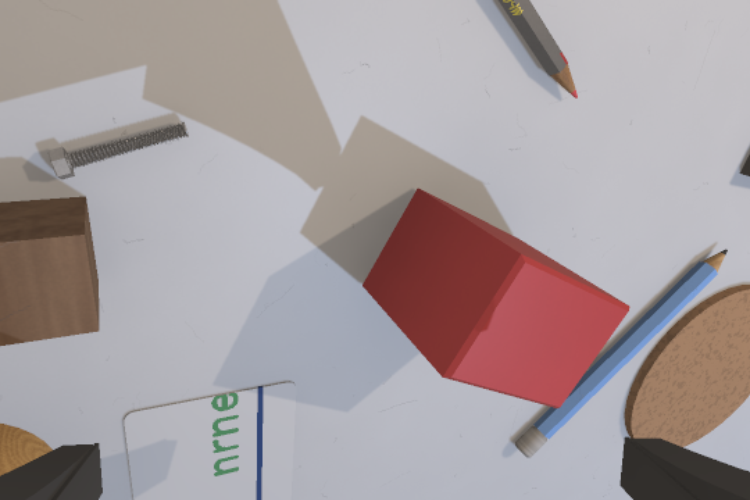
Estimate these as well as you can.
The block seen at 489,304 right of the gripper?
Yes

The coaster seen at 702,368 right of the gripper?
Yes

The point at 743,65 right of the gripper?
Yes

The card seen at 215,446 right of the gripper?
No

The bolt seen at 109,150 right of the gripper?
No

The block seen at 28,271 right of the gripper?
No

